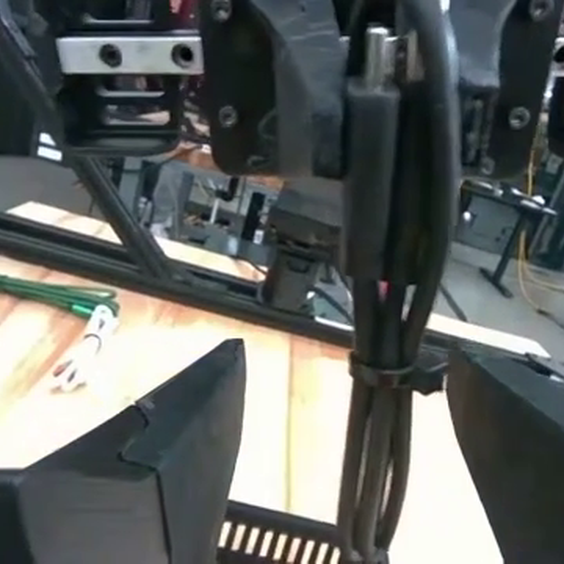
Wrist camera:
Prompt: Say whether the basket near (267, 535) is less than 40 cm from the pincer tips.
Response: yes

